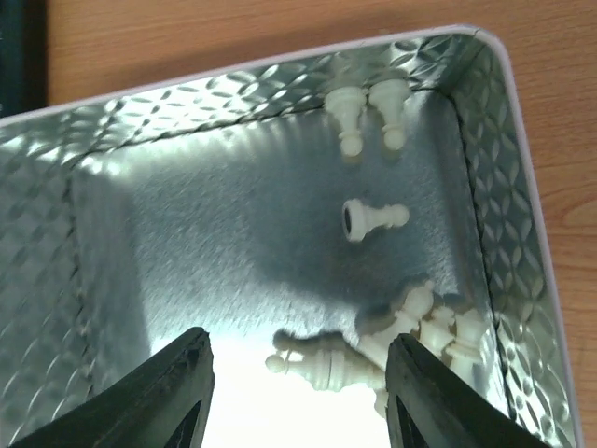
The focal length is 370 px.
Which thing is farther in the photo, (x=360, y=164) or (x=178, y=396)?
(x=360, y=164)

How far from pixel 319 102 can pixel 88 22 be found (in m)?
0.119

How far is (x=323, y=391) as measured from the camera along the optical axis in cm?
13.7

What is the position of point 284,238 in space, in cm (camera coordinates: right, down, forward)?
(-0.5, 0.7, 15.2)

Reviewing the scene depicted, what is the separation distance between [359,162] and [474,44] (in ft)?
0.191

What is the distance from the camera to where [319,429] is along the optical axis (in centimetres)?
14.8

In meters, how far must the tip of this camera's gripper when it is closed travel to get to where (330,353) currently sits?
0.050

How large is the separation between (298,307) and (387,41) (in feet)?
0.335

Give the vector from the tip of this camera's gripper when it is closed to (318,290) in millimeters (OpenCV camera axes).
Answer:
(7, -5, 54)

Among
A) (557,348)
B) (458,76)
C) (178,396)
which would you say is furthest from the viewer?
(458,76)

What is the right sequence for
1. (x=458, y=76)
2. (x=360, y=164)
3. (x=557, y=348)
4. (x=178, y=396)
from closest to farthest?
(x=178, y=396) → (x=557, y=348) → (x=458, y=76) → (x=360, y=164)

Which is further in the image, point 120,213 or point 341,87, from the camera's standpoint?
point 120,213

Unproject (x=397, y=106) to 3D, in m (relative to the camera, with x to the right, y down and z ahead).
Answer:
(0.037, -0.043, 0.135)

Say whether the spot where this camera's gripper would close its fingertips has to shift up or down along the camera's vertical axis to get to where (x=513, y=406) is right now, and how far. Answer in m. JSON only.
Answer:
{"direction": "down", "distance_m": 0.034}

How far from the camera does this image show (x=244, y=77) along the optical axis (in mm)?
116

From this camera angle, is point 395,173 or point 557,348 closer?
point 557,348

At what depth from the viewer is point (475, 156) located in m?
0.133

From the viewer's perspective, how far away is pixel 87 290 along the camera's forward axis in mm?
158

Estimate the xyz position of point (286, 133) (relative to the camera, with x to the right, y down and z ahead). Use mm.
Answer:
(-5, -37, 153)

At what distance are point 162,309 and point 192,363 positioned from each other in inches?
3.24

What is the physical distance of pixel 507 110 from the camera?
0.336 ft

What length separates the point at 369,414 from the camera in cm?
14.5

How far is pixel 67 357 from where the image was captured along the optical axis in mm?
143

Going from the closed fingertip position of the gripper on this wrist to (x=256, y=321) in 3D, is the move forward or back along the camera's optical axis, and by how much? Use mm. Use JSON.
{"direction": "forward", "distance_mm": 57}

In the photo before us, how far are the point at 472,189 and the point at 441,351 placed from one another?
62 mm

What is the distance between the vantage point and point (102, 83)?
0.168 m

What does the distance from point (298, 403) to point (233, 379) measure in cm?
2.9
